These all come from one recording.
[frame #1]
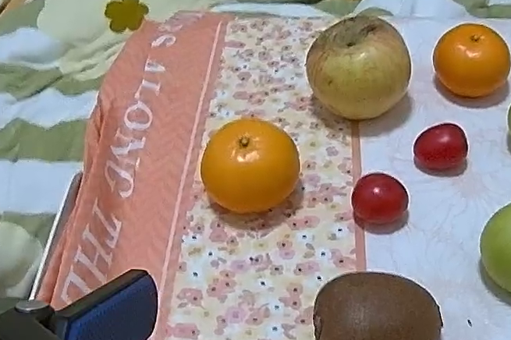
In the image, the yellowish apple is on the right.
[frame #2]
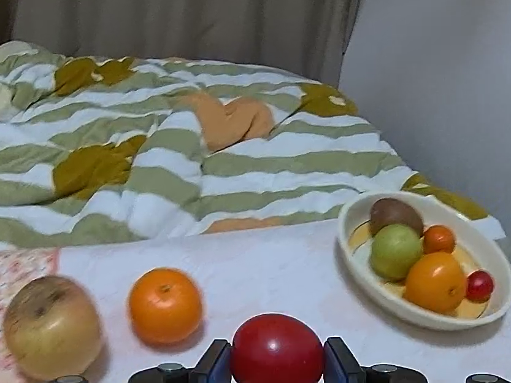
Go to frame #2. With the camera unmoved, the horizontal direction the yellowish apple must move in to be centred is right.
